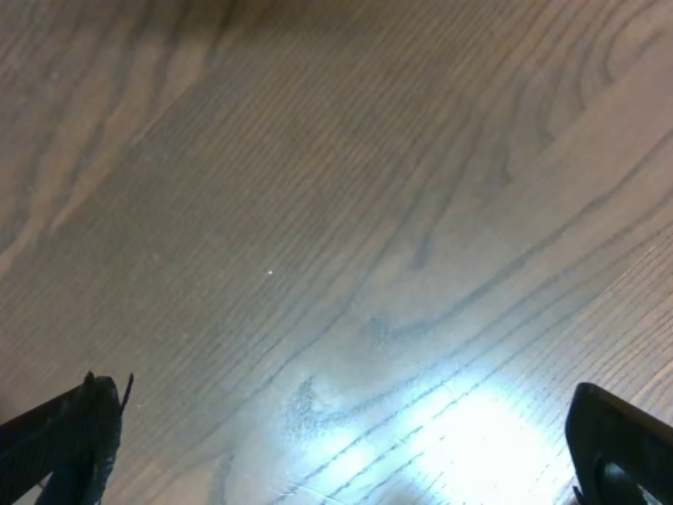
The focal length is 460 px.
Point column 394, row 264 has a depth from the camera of 29.0 cm.
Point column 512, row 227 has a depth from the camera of 28.8 cm.
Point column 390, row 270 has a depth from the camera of 29.0 cm.
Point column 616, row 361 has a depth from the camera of 30.2 cm.
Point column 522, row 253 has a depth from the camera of 29.0 cm.
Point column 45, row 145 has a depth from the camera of 27.5 cm.
